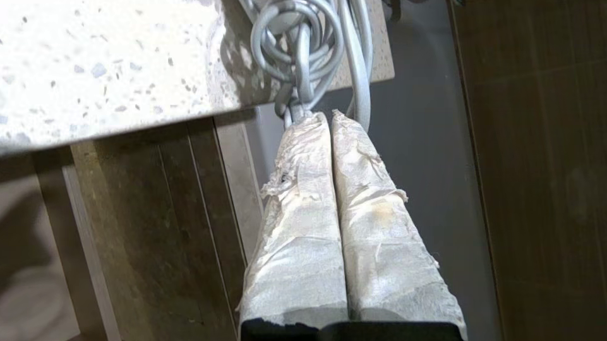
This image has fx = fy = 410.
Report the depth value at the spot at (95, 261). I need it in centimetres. 60.1 centimetres.
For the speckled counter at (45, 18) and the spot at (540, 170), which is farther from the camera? The spot at (540, 170).
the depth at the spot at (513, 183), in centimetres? 107.5 centimetres.
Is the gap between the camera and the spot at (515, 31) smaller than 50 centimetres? No.
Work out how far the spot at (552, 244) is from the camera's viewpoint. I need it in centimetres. 106.2 centimetres.
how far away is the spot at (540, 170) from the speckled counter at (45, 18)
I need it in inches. 44.1 inches.
